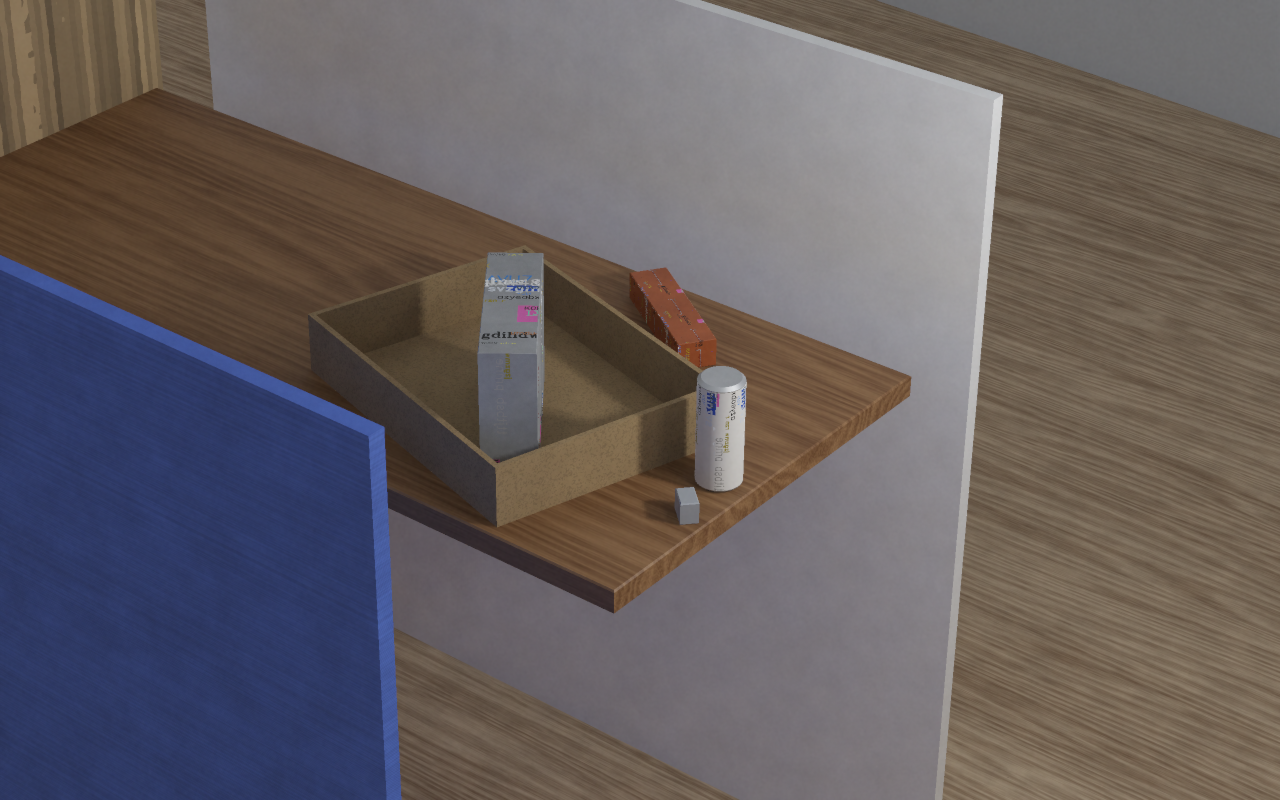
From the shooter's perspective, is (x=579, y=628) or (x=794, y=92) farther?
(x=579, y=628)

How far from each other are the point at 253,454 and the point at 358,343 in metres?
0.72

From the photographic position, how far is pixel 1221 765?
3958mm

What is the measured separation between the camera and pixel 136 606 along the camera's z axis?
8.898 feet

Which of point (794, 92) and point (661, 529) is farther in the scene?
point (794, 92)

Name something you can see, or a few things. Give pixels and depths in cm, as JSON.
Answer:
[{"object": "block", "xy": [687, 505], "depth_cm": 289.9}, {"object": "can", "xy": [720, 429], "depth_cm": 291.9}]

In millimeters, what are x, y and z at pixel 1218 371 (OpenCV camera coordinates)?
(1046, -52, 4922)

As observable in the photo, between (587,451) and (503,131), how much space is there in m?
0.81

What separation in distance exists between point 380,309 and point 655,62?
0.50m

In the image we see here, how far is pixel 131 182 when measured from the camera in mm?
3591

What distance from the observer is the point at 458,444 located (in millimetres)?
2921

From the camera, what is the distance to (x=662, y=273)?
3316mm

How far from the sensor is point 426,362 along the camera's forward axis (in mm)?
3193

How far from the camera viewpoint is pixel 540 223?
364.9 cm

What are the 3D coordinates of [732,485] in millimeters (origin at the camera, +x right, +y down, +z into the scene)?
(101, 93, 2962)

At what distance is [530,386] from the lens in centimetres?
291.0

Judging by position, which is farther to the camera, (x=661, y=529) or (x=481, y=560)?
(x=481, y=560)

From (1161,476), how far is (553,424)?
183.2 cm
